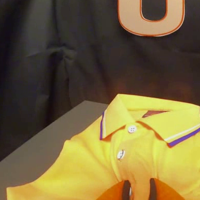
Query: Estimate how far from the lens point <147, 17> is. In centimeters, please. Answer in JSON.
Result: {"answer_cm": 56.4}
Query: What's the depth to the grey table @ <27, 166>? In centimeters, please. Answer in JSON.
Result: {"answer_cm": 25.6}
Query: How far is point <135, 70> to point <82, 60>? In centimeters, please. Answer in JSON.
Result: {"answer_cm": 25.7}
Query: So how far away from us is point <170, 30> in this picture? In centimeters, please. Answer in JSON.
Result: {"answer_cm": 54.4}
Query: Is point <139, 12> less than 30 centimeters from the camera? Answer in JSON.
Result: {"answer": false}
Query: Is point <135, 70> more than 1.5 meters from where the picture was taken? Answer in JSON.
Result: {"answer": false}
